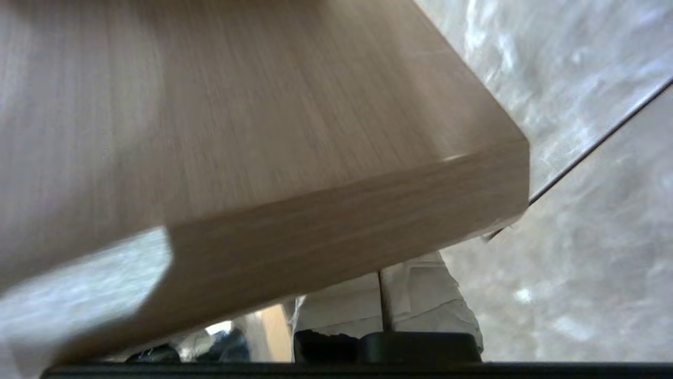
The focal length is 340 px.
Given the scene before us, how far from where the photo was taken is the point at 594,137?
141mm

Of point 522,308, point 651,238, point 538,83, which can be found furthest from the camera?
point 522,308

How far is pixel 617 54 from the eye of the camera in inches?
5.03

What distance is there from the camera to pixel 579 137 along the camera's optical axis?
14.7 centimetres

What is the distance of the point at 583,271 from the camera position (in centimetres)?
15.9

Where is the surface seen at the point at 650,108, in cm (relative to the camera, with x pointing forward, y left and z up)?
(12.2, -11.4, 3.0)

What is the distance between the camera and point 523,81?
167 millimetres

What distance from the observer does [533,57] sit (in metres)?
0.160

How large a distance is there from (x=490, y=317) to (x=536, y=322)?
4.0cm

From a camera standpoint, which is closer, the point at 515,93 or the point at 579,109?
the point at 579,109

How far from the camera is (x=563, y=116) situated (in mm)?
152

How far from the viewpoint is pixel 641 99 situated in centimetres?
12.4

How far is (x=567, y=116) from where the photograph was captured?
0.150m

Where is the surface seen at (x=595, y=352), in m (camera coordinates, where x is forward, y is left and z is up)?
(0.162, -0.125, -0.078)

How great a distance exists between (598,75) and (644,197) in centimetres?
5.2

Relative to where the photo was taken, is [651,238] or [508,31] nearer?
[651,238]

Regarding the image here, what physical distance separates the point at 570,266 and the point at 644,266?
3.2 cm

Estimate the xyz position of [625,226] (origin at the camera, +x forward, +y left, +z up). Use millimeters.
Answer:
(138, -118, -14)

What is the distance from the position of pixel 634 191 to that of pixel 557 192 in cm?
3.3

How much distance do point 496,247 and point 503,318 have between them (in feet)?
0.158

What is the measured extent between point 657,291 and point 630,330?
2.4 cm

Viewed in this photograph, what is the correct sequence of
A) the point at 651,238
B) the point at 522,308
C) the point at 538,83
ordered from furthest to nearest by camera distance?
the point at 522,308, the point at 538,83, the point at 651,238

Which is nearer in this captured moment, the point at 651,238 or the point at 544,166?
the point at 651,238
